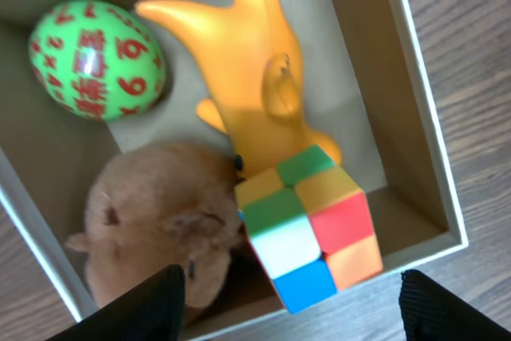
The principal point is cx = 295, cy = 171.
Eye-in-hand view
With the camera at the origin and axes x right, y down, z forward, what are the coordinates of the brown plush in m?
-0.061, 0.021, 0.141
